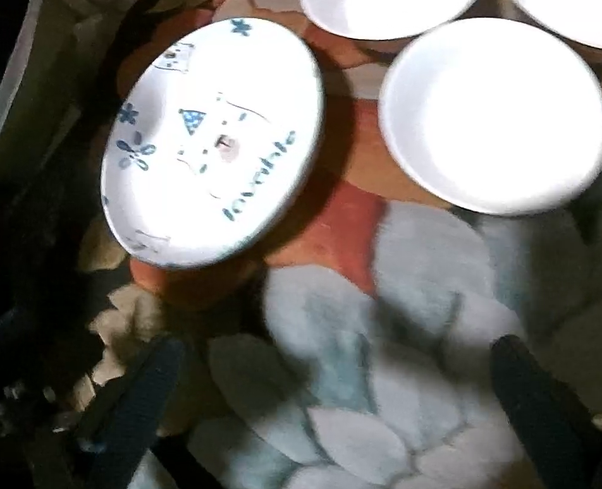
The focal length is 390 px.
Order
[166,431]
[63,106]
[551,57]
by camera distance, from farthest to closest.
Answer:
[63,106] → [166,431] → [551,57]

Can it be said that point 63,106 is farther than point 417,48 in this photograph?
Yes

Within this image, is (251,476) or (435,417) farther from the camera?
(251,476)

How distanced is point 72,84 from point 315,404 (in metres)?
0.43

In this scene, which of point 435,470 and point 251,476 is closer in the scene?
point 435,470

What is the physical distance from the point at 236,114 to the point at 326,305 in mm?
149

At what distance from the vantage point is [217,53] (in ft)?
0.90

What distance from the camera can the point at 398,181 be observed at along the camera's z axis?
0.719 feet

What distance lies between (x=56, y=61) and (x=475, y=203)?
448 millimetres

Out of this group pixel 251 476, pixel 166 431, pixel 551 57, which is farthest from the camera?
pixel 166 431

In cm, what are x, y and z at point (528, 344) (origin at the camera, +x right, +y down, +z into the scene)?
(11.8, 5.4, 17.4)

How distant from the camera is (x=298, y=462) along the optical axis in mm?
214

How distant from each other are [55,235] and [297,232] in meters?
0.29

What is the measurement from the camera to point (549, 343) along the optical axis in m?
0.17

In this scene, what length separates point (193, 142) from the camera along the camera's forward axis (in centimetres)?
28.0

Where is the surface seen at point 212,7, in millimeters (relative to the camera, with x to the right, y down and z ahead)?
(-91, -232, 324)

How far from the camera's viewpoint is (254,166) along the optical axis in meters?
0.25

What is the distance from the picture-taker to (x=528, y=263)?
18.1cm

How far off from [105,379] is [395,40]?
33.5 centimetres

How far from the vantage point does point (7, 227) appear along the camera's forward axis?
0.42m

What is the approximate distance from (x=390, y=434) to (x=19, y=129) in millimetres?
444

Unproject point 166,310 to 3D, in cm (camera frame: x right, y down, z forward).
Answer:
(-10.1, 4.9, 27.5)

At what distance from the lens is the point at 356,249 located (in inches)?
8.78
